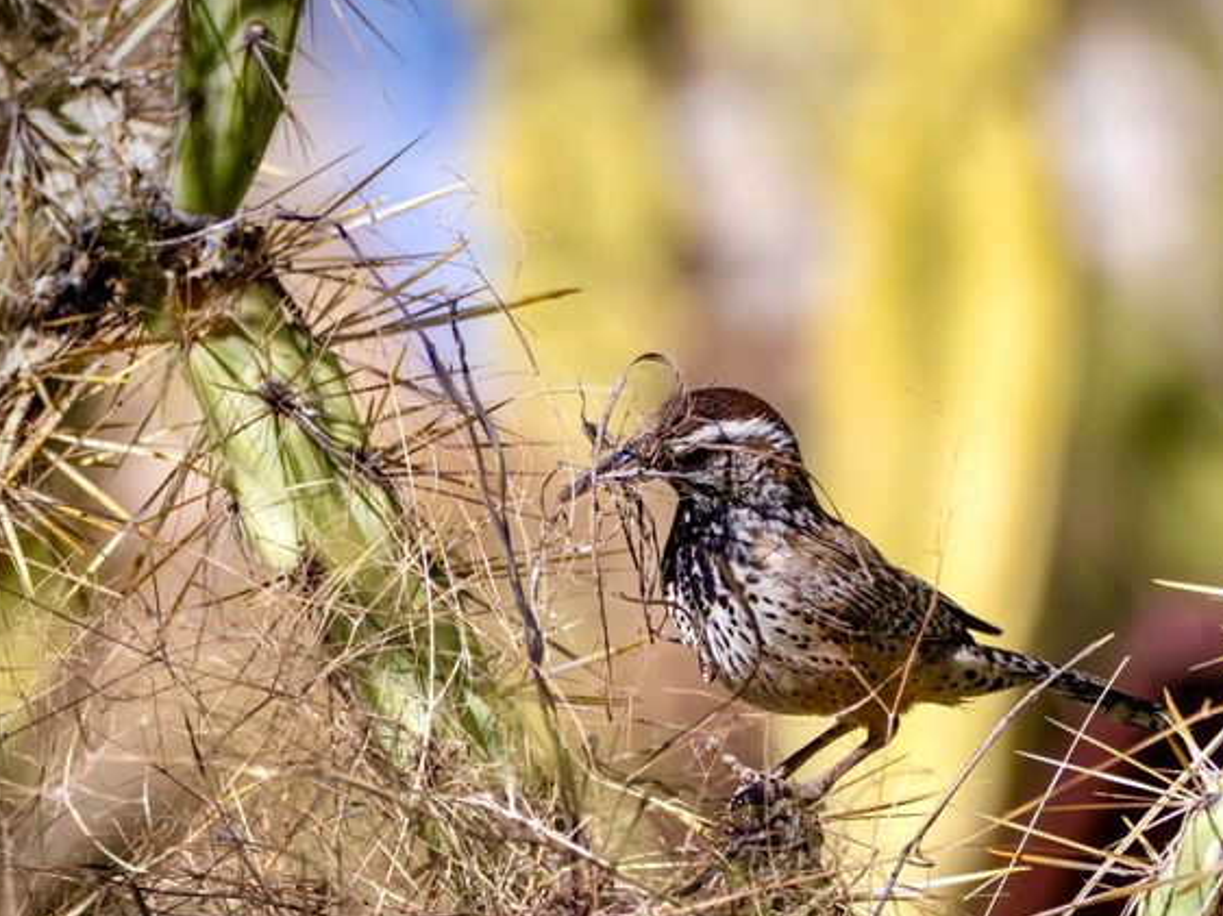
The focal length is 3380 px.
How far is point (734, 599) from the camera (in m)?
0.99
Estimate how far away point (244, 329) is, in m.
0.86
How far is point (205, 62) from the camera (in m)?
0.85
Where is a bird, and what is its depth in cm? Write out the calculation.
Pixel: (808, 588)
Opposite edges: (621, 444), (1160, 727)
Apparent size = sqrt((1160 - 621)^2 + (727 - 444)^2) = 609 px
True size: about 18.0 cm
Depth = focal length * true size / apparent size = 3380 * 18.0 / 609 = 99.9 cm
